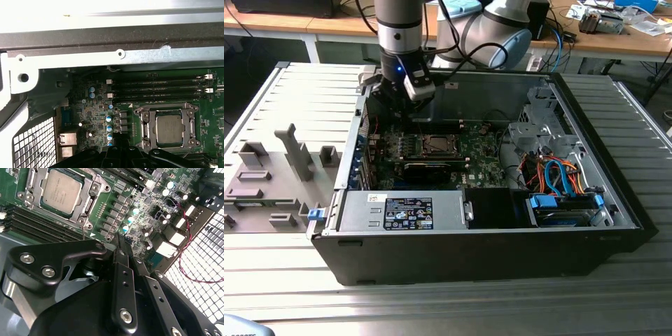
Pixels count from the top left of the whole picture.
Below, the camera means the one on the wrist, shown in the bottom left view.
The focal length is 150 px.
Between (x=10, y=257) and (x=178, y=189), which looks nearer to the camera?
(x=10, y=257)

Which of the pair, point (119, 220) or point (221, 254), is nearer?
point (221, 254)

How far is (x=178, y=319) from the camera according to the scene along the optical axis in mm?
94

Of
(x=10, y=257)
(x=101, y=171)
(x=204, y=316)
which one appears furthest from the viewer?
(x=101, y=171)

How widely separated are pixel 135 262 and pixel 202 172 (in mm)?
146

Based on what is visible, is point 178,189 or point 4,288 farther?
point 178,189

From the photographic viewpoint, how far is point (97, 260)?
0.354ft

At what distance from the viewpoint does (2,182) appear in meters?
0.180

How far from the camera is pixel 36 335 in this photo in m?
0.051

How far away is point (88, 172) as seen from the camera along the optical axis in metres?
0.174

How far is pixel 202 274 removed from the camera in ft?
0.491

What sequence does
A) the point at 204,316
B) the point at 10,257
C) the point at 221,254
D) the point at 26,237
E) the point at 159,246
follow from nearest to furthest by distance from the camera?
the point at 10,257 < the point at 204,316 < the point at 221,254 < the point at 159,246 < the point at 26,237

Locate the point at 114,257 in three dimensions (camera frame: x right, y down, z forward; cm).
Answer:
(0.2, 0.4, 11.3)

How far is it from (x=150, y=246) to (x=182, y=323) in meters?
0.134

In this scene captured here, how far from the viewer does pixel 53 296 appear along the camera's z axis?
0.240 ft

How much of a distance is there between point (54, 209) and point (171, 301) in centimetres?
17.5

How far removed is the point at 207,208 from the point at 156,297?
149 mm

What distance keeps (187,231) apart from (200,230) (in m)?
0.019

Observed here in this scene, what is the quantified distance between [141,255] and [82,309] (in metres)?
0.179

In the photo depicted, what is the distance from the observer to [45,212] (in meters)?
0.198

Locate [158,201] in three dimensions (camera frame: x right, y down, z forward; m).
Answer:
(0.059, -0.065, 0.193)

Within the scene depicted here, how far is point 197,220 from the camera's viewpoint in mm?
185

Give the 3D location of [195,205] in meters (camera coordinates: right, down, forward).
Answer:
(0.105, -0.058, 0.189)
